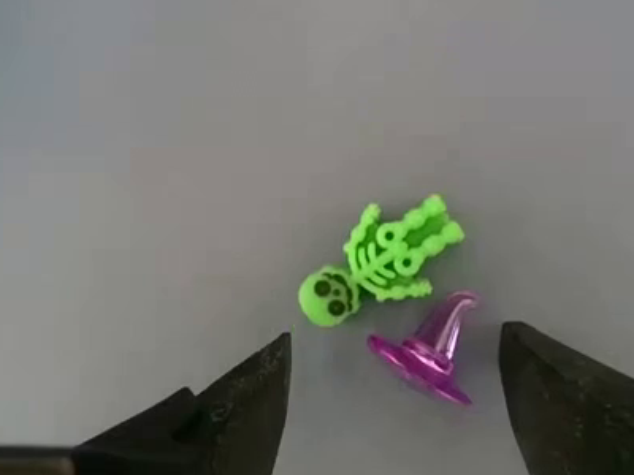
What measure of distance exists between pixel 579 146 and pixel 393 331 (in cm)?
5.4

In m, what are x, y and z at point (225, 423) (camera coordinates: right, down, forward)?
(-0.011, 0.024, 0.064)

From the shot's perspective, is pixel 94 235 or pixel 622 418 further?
pixel 94 235

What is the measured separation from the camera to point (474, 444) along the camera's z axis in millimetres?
105

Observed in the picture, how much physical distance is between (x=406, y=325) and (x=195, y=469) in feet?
0.202

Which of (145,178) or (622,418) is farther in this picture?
(145,178)

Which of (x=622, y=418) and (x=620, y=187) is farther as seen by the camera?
(x=620, y=187)

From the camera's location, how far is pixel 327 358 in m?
0.110

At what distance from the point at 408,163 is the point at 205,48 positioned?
0.051m

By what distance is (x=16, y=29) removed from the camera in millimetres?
121

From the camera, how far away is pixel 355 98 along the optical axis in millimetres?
110

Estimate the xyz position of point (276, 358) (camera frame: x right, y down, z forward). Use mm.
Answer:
(-7, 21, 86)

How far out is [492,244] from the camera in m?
0.106

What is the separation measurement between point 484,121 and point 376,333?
0.164 feet

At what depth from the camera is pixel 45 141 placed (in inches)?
4.69

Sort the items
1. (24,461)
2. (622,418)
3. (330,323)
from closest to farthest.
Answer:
(24,461), (622,418), (330,323)

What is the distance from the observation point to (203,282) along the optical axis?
0.114 meters

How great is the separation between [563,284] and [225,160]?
0.250 ft

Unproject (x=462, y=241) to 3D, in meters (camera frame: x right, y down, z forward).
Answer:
(0.030, 0.001, 0.107)

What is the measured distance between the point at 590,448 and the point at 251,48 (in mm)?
99

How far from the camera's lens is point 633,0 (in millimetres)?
104

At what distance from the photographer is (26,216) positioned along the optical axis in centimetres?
11.9

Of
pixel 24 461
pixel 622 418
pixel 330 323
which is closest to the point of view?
pixel 24 461
